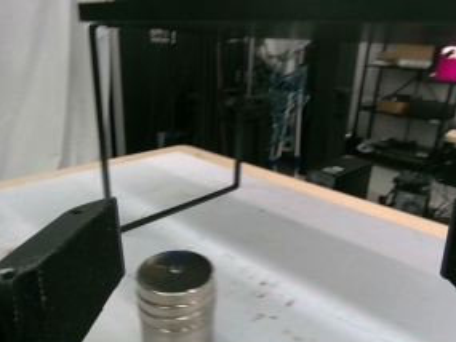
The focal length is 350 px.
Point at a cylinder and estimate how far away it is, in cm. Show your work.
Pixel: (175, 278)
Opposite edges: (141, 317), (212, 317)
Apparent span = 212 - 141 = 71 px
Real span ≈ 3.5 cm
Distance = focal length * real span / apparent span = 350 * 3.5 / 71 = 17.3 cm
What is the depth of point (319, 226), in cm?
40.9
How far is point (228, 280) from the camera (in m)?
0.30
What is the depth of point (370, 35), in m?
0.21
